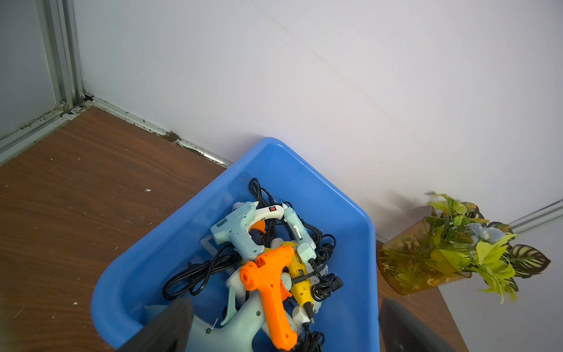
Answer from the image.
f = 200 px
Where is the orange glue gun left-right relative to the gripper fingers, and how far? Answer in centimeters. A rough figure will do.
3 centimetres to the left
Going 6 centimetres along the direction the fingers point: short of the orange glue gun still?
yes
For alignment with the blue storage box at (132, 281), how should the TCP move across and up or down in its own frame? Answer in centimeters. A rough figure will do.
14 centimetres to the left / 6 centimetres down
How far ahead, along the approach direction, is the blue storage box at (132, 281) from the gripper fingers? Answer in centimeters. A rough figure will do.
6 centimetres
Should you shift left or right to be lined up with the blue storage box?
left
